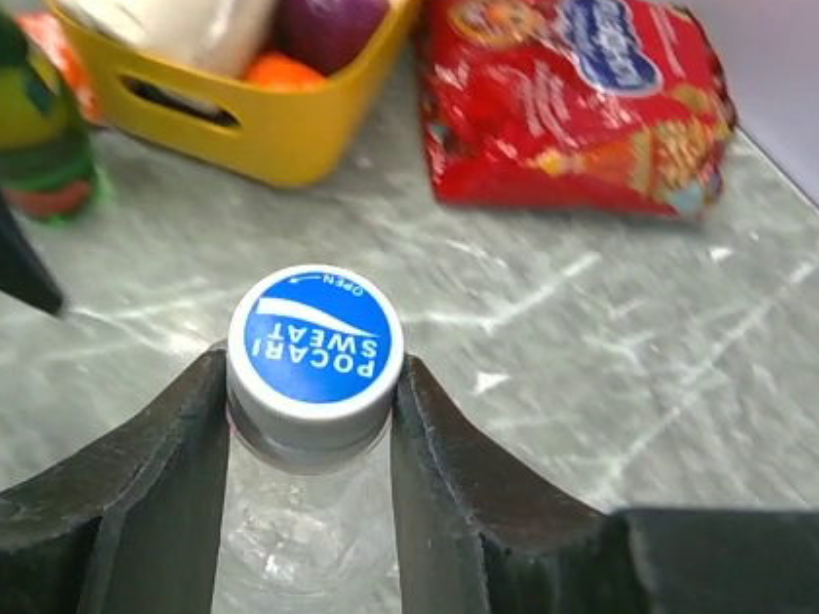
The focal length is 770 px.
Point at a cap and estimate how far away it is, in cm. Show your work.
Position in the image: (314, 340)
Edges: (314, 266), (314, 472)
Apparent size = 472 - 266 = 206 px
Real size ≈ 3.6 cm
Depth = focal length * real size / apparent size = 770 * 3.6 / 206 = 13.5 cm
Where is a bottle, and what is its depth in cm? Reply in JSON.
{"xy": [38, 135], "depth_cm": 43.0}
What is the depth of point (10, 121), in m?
0.415
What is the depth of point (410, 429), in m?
0.105
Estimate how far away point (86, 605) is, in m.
0.066
